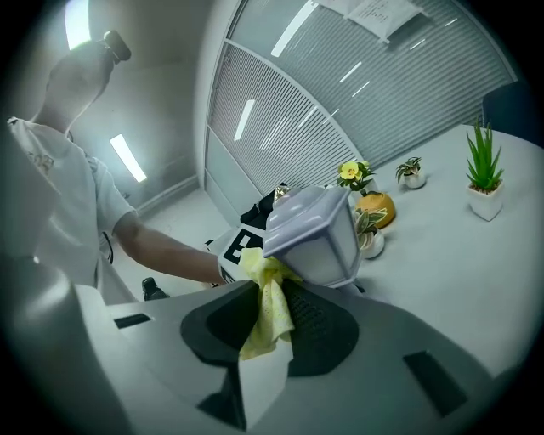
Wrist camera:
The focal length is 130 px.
Input: What is the direct line distance between the floppy yellow cloth at [269, 294] and the surface at [163, 153]? Tell me briefly.
Output: ~3.188 m
Input: Is distance camera to the floppy yellow cloth at [269, 294] smaller than 0.05 m? Yes or no?
Output: no
Input: How far does the surface at [179, 245] lie from the point of view of this shot? Tell me briefly.
Output: 0.221 m, roughly.
Input: Give the 3D distance separating the surface at [365, 200] and the surface at [318, 149]. Tell me briefly.
Output: Roughly 0.690 m in a straight line.
